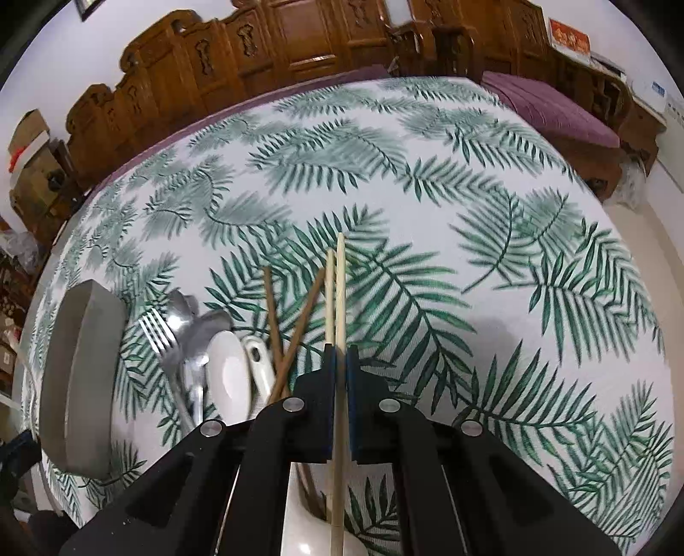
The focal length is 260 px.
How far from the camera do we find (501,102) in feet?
1.009

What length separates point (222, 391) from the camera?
155 mm

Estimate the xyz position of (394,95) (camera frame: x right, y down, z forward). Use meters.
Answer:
(0.092, -0.330, 0.355)

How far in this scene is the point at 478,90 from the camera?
34.1 cm

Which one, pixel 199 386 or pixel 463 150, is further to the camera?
pixel 463 150

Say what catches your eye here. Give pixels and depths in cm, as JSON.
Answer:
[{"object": "light chopstick", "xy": [340, 300], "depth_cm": 15.0}]

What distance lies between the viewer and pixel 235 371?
152 mm

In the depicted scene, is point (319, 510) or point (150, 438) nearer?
point (319, 510)

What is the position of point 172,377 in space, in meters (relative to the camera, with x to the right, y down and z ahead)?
(-0.134, 0.072, 0.172)

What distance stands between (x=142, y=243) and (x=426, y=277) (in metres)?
0.345

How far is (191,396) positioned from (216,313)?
69mm

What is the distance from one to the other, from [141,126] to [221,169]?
128.6 cm

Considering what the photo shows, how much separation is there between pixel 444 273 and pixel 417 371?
0.233 ft

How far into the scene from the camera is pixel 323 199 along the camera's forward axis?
0.236 m

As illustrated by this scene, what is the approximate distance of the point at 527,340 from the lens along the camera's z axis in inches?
5.37

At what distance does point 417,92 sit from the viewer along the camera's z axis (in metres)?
0.353

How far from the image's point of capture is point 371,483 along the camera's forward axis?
116 millimetres
